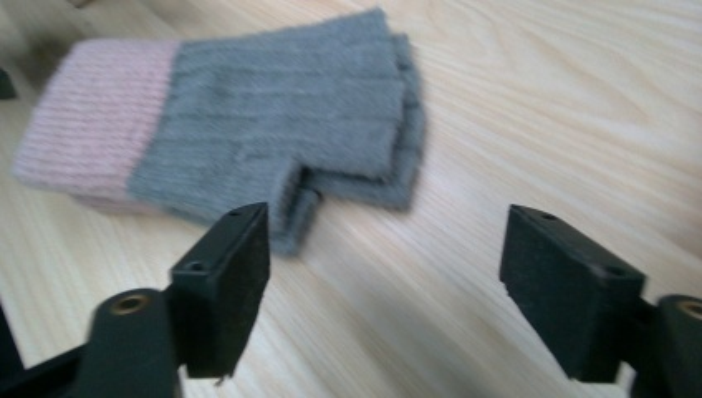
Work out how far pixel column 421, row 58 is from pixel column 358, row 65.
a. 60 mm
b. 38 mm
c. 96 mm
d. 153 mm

b.

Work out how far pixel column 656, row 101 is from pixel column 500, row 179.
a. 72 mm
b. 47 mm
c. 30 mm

a.

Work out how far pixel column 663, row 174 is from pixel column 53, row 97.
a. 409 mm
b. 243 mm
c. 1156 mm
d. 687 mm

b.

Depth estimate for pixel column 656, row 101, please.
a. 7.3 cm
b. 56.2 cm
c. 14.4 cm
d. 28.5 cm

c.

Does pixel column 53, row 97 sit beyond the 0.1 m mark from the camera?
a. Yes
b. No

a.

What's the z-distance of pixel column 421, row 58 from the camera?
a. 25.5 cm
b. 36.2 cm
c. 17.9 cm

c.

